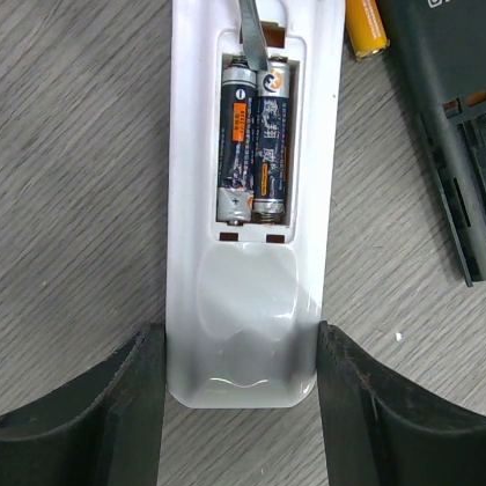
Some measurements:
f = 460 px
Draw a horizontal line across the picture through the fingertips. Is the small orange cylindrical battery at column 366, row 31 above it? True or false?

true

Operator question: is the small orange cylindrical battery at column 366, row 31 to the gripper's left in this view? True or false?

false

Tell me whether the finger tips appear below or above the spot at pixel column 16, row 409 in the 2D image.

above

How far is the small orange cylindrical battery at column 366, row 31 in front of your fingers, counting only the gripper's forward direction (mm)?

~64 millimetres

